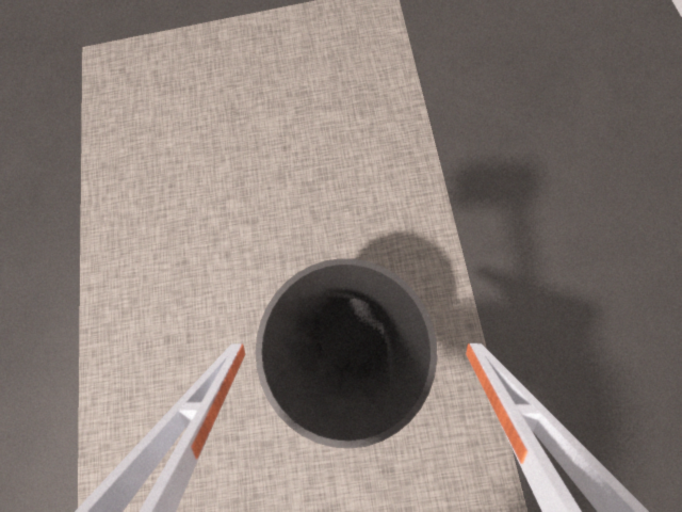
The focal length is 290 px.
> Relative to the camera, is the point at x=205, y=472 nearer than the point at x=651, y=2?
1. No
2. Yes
2.
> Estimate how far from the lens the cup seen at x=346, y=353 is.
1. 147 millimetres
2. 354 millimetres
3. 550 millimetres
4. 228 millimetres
4.
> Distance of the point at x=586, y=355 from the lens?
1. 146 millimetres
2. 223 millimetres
2.
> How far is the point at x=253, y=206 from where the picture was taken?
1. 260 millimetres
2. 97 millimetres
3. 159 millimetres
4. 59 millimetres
1.
